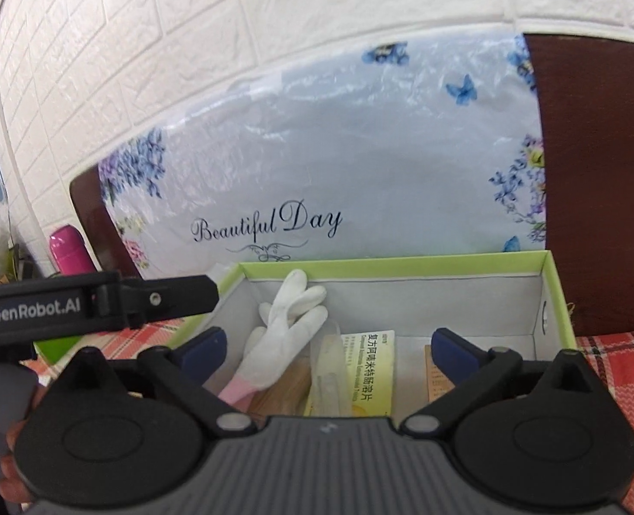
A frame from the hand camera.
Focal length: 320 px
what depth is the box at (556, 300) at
158 millimetres

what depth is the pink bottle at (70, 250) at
411 millimetres

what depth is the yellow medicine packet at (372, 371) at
240 millimetres

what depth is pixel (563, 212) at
176 millimetres

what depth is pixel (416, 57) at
168 millimetres

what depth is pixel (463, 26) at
159 millimetres

